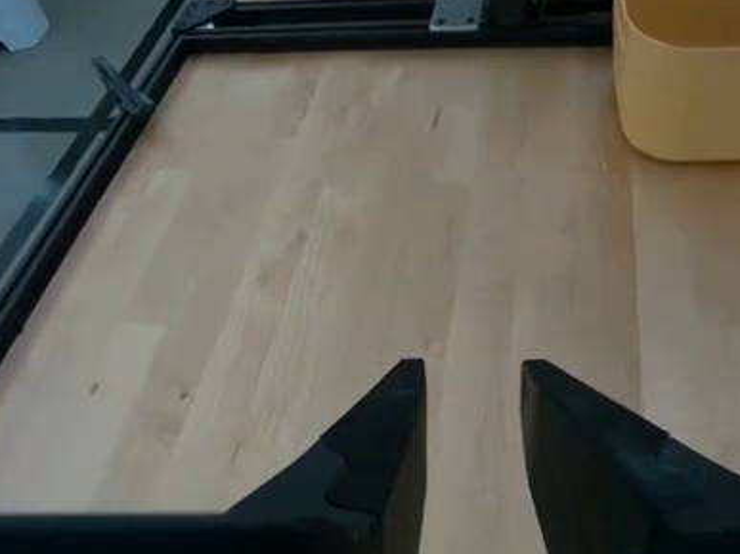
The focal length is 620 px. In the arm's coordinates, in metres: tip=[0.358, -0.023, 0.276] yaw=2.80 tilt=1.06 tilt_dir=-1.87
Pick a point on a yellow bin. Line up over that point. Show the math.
Yellow bin: pixel (729, 96)
Where the gripper would land: below the image
Error right in the image ≈ 0.200 m
Error up in the image ≈ 0.331 m
Image right, in the arm's axes = (cos(yaw), sin(yaw)) = (cos(2.80), sin(2.80)) = (-0.942, 0.335)
Image up, in the arm's axes = (-sin(yaw), cos(yaw)) = (-0.335, -0.942)
Move = error right × image right + error up × image up = 0.200 × (-0.942, 0.335) + 0.331 × (-0.335, -0.942) = (-0.299, -0.245) m
Goal = tip + move = (0.358, -0.023) + (-0.299, -0.245) = (0.059, -0.268) m
Length of the move = √((-0.299)² + (-0.245)²) = 0.387 m
Already lined up (within 0.02 m)? 0.387 ≥ 0.02, so no
